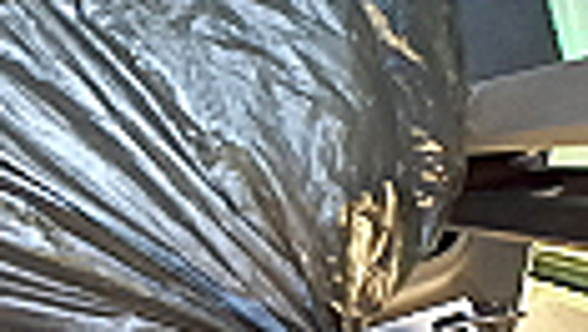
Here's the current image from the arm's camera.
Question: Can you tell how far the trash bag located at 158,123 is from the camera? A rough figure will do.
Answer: Roughly 13 cm.

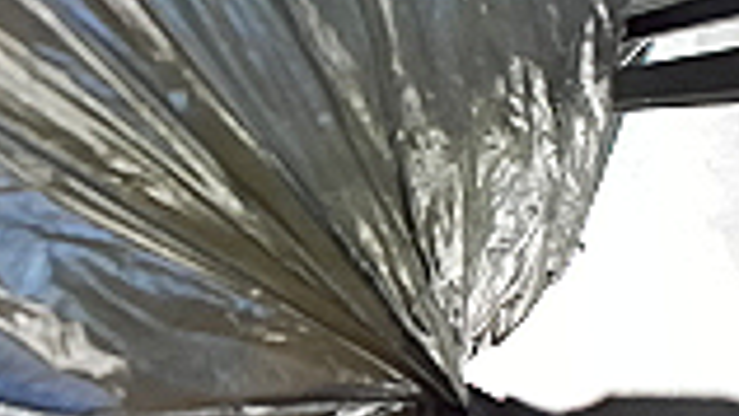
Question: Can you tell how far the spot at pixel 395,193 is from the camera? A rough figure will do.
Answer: Roughly 13 cm.

